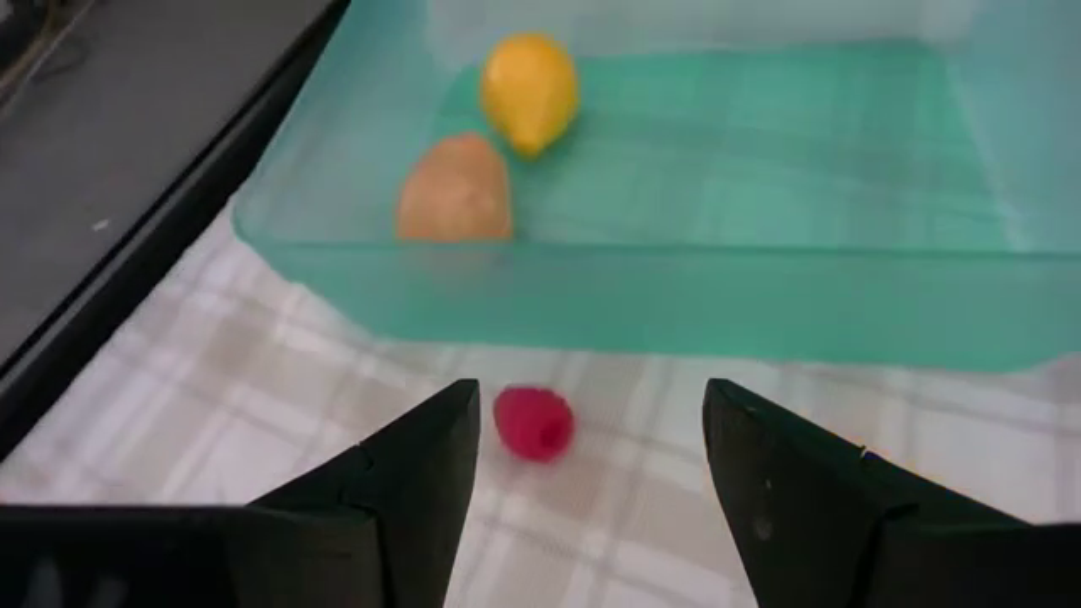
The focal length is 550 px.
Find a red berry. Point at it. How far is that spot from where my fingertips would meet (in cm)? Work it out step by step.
Where the fingertips would meet: at (596, 405), depth ≈ 11.0 cm
Red berry: at (534, 416), depth ≈ 16.9 cm
Ahead = object depth - fingertip depth = 16.9 - 11.0 = 5.9 cm
Right of the fingertips ≈ -1.3 cm
Down from the fingertips ≈ 1.4 cm
Distance = √(ahead² + right² + down²) = √(5.9² + (-1.3)² + 1.4²) = 6.2 cm
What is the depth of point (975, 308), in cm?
13.0
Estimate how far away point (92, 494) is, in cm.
19.1
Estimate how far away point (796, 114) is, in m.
0.236
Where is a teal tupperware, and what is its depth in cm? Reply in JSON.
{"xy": [798, 201], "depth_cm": 21.0}
